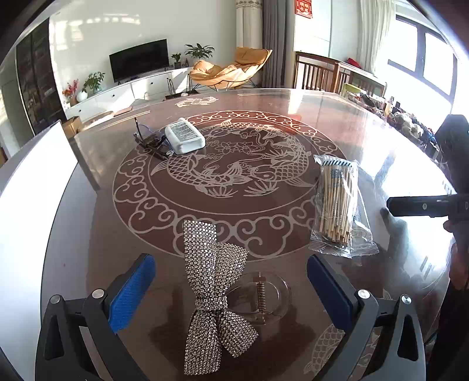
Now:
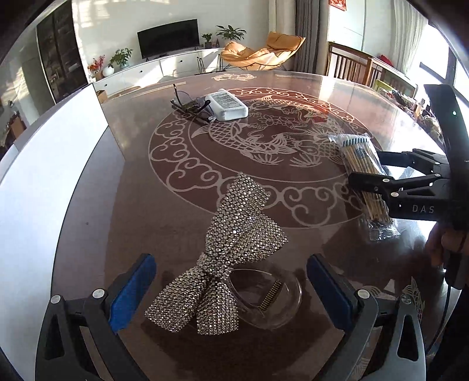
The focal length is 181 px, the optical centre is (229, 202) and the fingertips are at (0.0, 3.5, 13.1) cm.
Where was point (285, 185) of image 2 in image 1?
[239, 218]
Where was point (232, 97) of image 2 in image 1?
[190, 127]
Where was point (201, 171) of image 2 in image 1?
[159, 211]
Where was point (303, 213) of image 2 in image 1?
[257, 245]
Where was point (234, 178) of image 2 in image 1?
[188, 217]
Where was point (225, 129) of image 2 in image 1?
[182, 163]
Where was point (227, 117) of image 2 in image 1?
[185, 150]
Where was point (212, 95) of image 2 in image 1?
[171, 127]
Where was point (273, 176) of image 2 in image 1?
[226, 210]
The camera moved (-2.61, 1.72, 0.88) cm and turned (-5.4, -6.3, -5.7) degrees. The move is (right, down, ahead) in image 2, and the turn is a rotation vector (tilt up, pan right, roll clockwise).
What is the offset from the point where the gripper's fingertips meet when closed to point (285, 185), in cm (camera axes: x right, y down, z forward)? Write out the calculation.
In image 1: (239, 218)
Lens distortion: too large to triangulate
Depth by eye ≈ 16.9 cm
Right of the camera ≈ 5.4 cm
Down from the camera ≈ -1.7 cm
Offset = (right, down, depth) - fingertips = (5.4, -1.7, 16.9) - (0.0, 3.5, 13.1) = (5.4, -5.2, 3.8) cm
Between the fingers? no
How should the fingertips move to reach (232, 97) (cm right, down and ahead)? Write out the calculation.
In image 1: (190, 127)
Lens distortion: too large to triangulate
Depth by eye ≈ 25.7 cm
Right of the camera ≈ 0.5 cm
Down from the camera ≈ -17.0 cm
Offset = (right, down, depth) - fingertips = (0.5, -17.0, 25.7) - (0.0, 3.5, 13.1) = (0.5, -20.5, 12.6) cm
Between the fingers? no
